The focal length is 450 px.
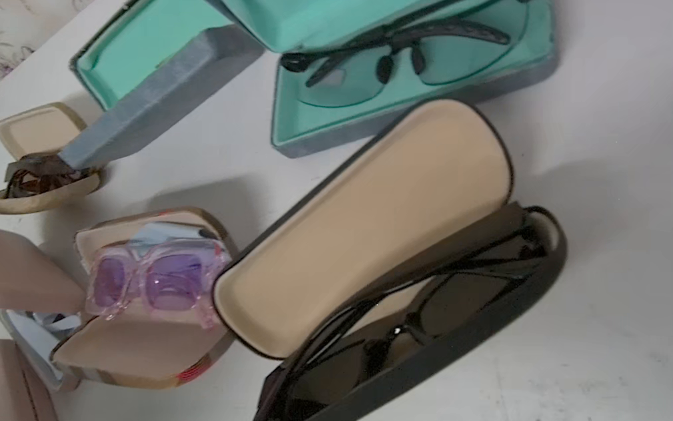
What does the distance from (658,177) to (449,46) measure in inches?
4.59

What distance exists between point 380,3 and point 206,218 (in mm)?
150

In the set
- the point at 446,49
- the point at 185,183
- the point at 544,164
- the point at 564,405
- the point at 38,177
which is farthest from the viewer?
the point at 38,177

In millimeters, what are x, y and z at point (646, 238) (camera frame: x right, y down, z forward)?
(125, 11, 176)

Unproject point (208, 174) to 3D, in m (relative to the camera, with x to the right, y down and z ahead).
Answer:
(-0.094, -0.023, 0.340)

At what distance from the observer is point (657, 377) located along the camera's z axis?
0.524 ft

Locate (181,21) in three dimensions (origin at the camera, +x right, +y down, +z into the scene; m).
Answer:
(-0.118, -0.132, 0.365)

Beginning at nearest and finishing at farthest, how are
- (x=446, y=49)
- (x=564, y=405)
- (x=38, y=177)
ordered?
1. (x=564, y=405)
2. (x=446, y=49)
3. (x=38, y=177)

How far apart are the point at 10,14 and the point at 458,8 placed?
61.5 centimetres

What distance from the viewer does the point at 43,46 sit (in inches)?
24.74

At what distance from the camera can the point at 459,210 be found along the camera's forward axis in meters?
0.199

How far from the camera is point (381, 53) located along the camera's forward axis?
268mm

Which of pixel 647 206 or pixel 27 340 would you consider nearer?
pixel 647 206

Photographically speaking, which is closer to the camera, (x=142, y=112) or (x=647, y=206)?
(x=647, y=206)

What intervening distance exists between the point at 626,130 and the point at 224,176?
0.246 metres

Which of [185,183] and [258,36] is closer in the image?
[258,36]

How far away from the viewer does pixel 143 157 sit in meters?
0.399

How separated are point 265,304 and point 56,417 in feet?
0.867

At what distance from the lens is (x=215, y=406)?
0.892ft

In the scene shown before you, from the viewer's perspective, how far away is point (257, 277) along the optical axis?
23.0 centimetres

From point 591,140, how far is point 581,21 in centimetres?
5.7

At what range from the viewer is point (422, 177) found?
7.79 inches

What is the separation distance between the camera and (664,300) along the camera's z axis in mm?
166
